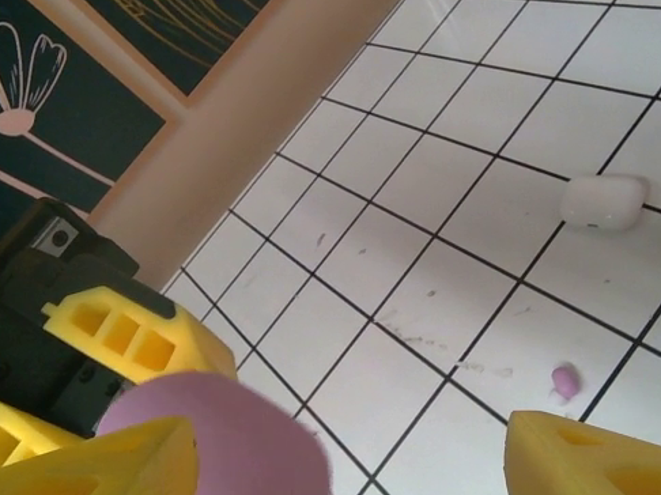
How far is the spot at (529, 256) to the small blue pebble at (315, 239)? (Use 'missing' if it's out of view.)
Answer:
missing
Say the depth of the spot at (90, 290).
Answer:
16 centimetres.
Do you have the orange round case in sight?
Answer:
Nope.
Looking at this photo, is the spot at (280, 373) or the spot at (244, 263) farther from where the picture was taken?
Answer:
The spot at (244, 263).
